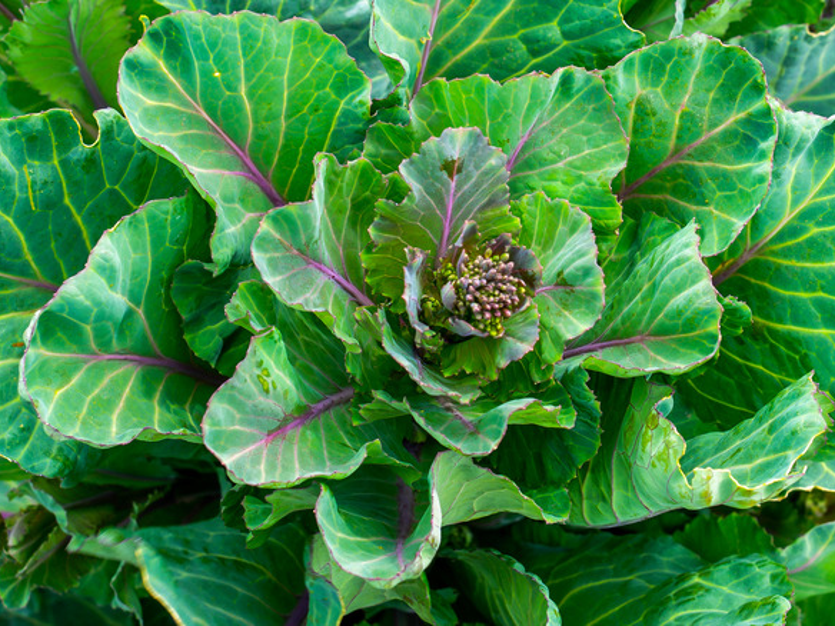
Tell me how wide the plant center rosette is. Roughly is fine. Best guess: 14 centimetres.
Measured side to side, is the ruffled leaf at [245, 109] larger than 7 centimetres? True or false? True.
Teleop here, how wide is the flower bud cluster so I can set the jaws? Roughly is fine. Approximately 4 centimetres.
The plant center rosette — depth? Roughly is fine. 61 centimetres or so.
